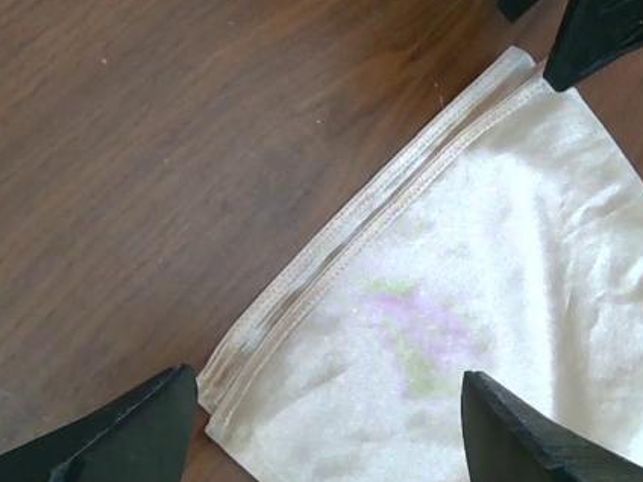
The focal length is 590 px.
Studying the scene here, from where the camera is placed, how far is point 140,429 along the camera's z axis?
0.111 m

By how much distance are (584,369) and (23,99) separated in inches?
11.45

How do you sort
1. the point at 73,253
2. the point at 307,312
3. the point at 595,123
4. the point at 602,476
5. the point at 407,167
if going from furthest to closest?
the point at 595,123, the point at 407,167, the point at 307,312, the point at 73,253, the point at 602,476

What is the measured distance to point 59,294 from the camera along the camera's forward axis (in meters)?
0.240

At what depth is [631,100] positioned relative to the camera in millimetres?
337

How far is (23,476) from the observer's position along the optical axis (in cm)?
8.0

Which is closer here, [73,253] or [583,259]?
[73,253]

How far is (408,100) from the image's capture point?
296 millimetres

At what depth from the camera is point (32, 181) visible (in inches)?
9.61

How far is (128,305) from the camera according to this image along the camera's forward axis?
246 mm

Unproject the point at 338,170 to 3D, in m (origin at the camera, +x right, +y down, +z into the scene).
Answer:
(0.008, -0.033, 0.280)

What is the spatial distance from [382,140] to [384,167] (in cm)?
1.4

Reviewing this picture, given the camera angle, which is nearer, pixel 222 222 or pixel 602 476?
pixel 602 476

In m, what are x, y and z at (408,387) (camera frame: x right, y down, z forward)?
(0.041, 0.069, 0.272)

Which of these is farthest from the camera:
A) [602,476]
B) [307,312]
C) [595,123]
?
[595,123]

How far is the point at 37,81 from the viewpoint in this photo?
9.87 inches

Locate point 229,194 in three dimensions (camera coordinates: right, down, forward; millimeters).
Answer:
(-40, -20, 265)

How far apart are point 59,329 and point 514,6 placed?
0.848 ft

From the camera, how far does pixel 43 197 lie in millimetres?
244

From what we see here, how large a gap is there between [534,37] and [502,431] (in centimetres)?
27.6

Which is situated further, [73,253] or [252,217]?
[252,217]

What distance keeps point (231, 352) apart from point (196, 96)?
0.370ft

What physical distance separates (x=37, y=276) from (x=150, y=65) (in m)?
0.101
